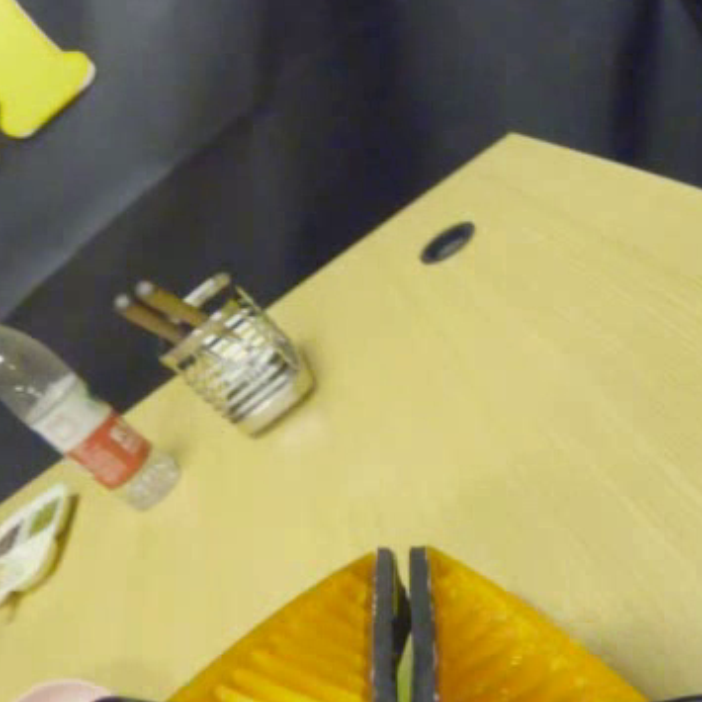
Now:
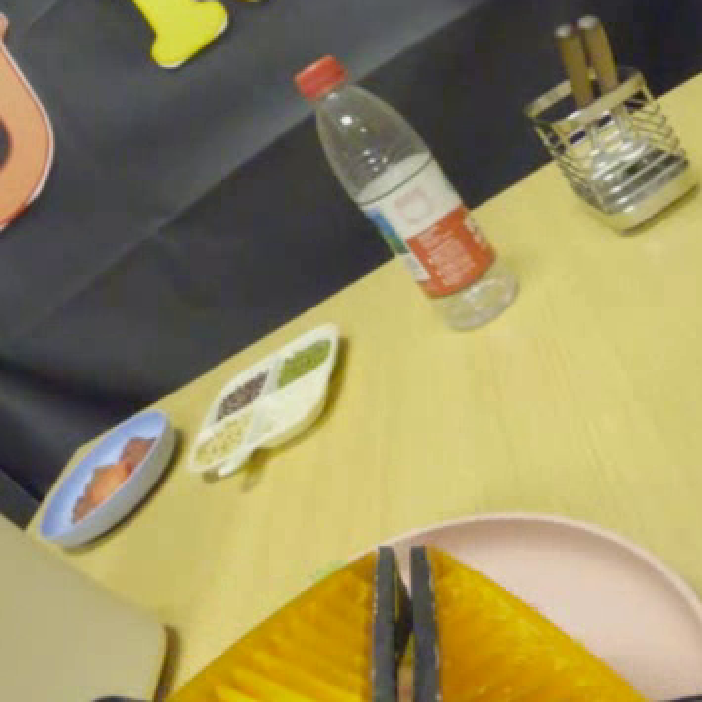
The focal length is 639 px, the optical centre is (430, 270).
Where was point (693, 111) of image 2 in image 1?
[346, 287]
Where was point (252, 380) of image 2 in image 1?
[12, 529]
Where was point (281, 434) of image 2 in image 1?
[27, 580]
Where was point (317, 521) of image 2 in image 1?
[46, 661]
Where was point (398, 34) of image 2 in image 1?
[115, 196]
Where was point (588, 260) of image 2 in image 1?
[227, 452]
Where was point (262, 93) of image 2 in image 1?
[8, 254]
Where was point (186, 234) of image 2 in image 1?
out of view
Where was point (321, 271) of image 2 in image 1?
hidden
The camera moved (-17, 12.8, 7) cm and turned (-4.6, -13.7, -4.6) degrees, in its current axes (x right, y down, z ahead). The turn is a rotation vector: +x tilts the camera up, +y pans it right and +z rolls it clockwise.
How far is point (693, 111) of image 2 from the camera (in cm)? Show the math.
Match in image 1: (346, 287)
Lens distortion: too large to triangulate
Depth by eye ≈ 54.8 cm
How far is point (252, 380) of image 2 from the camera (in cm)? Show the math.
Match in image 1: (12, 529)
Lens distortion: too large to triangulate
Depth by eye ≈ 58.7 cm
